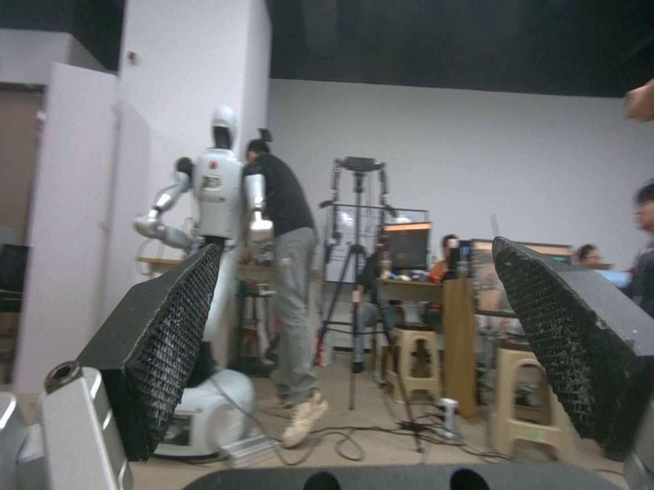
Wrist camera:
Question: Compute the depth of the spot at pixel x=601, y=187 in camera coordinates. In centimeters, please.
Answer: around 449.8cm

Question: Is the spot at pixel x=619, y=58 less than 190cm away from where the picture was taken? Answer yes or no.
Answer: no

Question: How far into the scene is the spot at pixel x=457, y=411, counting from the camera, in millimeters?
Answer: around 2123mm

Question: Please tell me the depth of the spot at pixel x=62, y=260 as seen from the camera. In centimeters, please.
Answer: around 214.5cm

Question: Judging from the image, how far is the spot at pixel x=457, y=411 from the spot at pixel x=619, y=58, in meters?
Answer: around 4.534m

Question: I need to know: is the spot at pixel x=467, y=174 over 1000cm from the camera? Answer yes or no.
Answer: no

